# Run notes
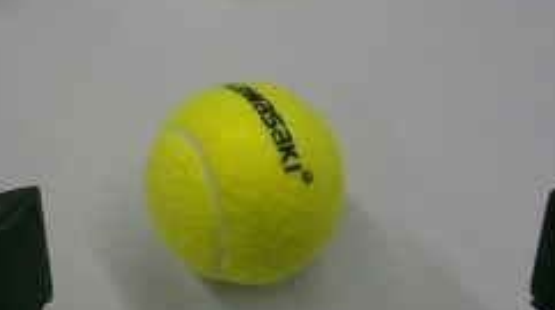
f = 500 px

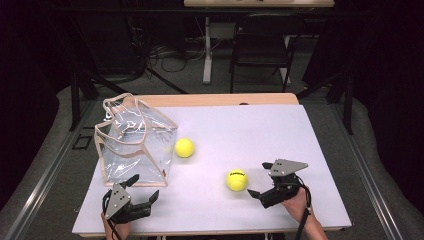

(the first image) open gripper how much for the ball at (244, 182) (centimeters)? 6.2
